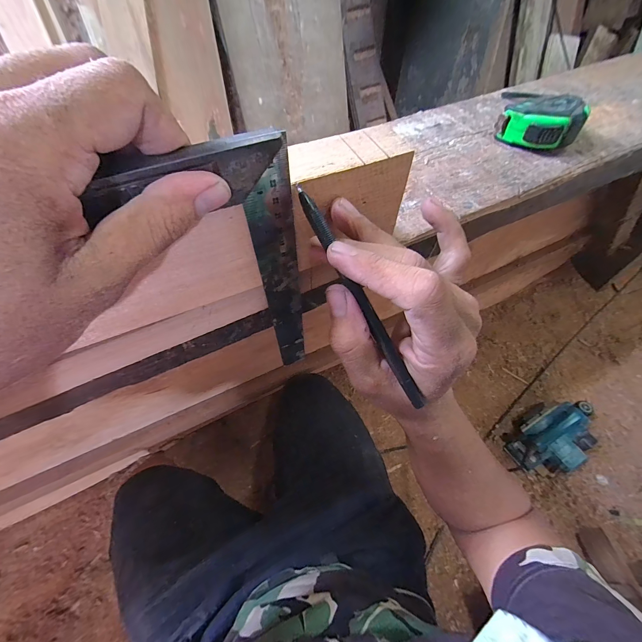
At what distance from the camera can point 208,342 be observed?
260 millimetres

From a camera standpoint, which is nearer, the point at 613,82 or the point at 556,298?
the point at 613,82

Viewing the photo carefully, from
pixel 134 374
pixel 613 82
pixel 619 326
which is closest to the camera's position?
pixel 134 374

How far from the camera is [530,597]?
24.7 centimetres

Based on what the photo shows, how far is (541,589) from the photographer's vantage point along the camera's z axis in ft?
0.810

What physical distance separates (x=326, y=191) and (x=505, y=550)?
36.9 centimetres

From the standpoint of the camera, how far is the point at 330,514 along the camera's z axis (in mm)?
462

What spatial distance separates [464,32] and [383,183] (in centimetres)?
117.7

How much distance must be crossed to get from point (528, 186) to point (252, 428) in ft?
2.423

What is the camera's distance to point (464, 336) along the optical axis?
15.5 centimetres

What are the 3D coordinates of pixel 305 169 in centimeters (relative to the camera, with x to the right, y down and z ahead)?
(-0.8, -8.3, 16.5)

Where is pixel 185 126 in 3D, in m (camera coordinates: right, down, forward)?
(-0.304, -0.434, 0.675)

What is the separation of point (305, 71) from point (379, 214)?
772 mm

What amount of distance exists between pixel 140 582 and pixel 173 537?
0.061 m

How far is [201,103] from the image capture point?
0.671m

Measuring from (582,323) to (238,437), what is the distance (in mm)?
1183

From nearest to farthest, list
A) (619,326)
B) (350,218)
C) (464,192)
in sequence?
(350,218) < (464,192) < (619,326)

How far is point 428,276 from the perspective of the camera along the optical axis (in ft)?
0.450

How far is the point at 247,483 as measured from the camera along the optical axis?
30.16 inches

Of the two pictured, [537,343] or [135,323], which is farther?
[537,343]

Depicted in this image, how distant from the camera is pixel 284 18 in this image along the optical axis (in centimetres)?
69.1

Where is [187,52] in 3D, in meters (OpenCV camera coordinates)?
(-0.278, -0.560, 0.631)

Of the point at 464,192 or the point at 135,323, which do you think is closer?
the point at 135,323
